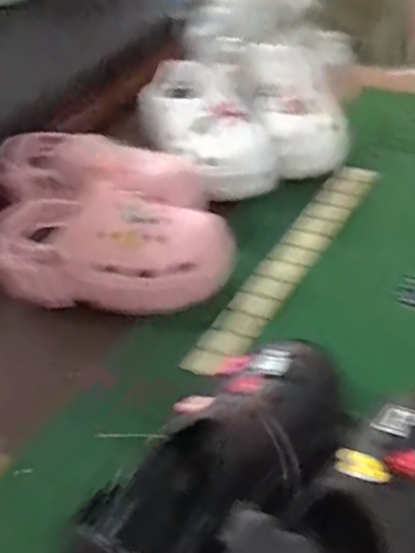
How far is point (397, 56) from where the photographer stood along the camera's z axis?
1.316 m

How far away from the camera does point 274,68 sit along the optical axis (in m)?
0.840

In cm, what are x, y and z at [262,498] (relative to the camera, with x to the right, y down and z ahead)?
(4.0, 16.1, 36.5)

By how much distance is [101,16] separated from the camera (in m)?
1.322

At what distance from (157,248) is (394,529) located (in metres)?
0.372

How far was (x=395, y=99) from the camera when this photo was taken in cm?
73.2

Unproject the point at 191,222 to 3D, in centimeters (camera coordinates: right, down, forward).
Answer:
(-1.3, -5.3, 60.2)

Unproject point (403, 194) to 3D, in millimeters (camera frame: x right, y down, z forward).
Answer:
(256, -103, 692)

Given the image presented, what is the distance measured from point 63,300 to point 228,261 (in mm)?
194

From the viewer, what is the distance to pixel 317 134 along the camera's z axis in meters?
0.766

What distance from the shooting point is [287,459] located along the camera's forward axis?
0.335m

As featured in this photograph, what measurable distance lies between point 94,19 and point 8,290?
88.9 cm

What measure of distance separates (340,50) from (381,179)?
0.782 meters

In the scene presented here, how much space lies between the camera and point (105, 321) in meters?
0.741

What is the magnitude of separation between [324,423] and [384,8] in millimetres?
1178

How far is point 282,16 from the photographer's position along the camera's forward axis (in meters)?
1.346

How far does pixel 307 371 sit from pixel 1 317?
1.294ft

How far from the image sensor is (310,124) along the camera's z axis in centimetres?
75.5
